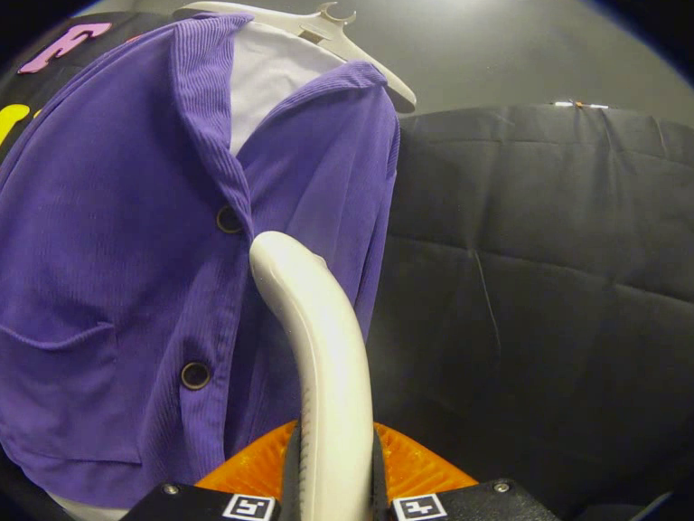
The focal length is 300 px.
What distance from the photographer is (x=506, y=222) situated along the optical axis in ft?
1.954

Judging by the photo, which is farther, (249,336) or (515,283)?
(515,283)

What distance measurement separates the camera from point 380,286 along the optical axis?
781 mm

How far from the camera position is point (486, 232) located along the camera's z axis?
62.3 centimetres

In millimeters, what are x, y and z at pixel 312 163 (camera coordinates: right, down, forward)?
(-28, -94, 236)

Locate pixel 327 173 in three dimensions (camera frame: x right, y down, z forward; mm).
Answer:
(-16, -85, 242)

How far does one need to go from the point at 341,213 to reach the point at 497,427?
57.5cm

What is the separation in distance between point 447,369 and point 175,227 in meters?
0.608

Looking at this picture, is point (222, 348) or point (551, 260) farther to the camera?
point (551, 260)

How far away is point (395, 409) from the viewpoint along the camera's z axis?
2.066ft

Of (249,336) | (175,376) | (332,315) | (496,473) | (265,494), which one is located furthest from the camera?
(496,473)

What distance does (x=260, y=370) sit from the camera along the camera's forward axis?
193 mm

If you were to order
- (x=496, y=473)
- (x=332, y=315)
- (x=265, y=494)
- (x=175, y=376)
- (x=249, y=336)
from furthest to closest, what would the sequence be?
(x=496, y=473), (x=249, y=336), (x=175, y=376), (x=332, y=315), (x=265, y=494)

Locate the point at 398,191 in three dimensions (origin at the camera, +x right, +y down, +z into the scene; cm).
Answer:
(15.5, -24.3, 87.1)

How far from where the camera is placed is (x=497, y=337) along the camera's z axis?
53.1 cm

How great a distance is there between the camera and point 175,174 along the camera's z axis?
166 millimetres

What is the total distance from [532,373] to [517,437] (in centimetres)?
16.2

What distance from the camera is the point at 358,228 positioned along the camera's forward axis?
27.4 cm

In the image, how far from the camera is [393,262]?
2.551 ft

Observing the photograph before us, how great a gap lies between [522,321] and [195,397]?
1.873 ft

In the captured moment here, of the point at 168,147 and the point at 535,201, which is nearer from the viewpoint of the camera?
the point at 168,147

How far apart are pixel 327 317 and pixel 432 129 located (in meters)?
0.978

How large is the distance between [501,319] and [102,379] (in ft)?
2.076
